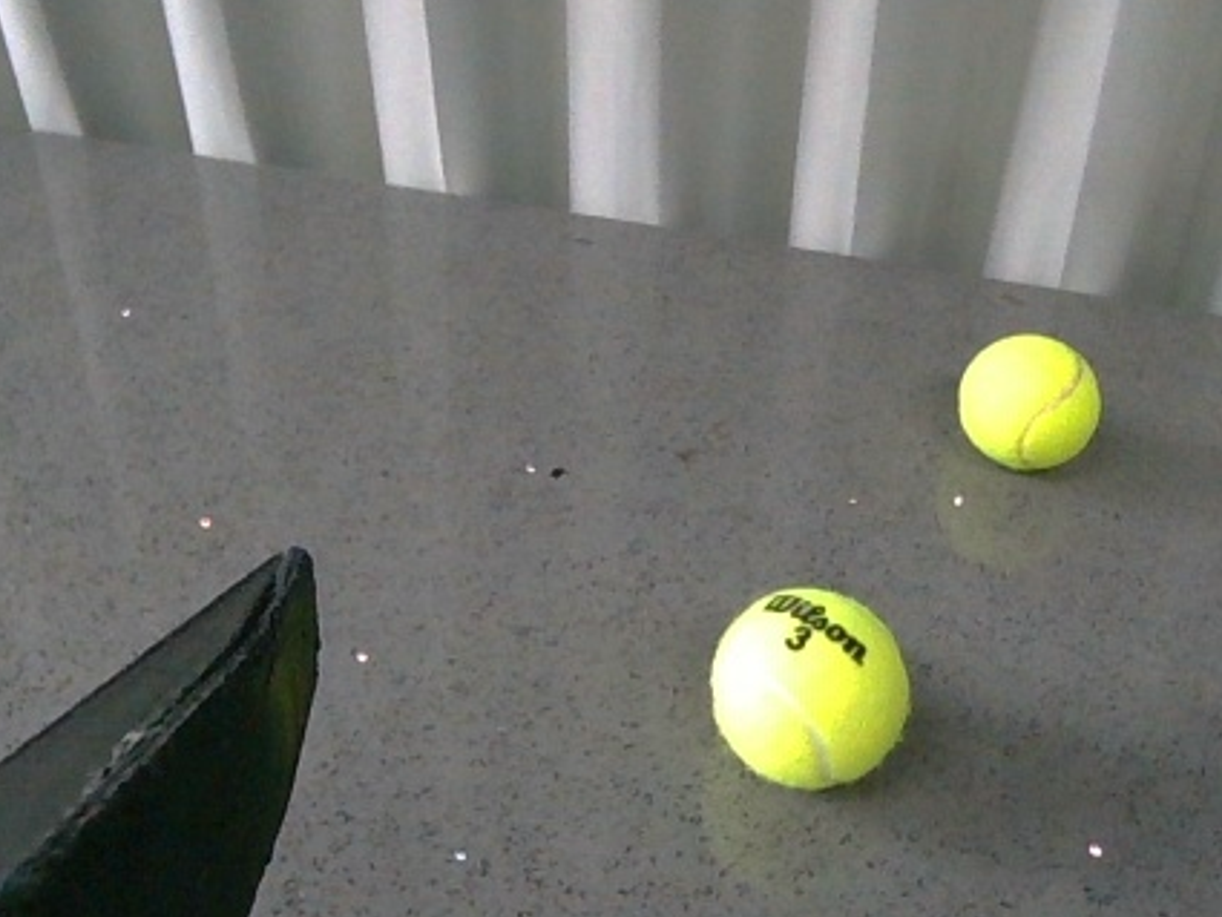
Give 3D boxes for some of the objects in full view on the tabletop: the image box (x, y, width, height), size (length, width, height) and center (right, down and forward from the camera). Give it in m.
1. yellow tennis ball: [710, 589, 199, 202]; [0.056, 0.049, 0.068]; [0.066, 0.088, 0.392] m

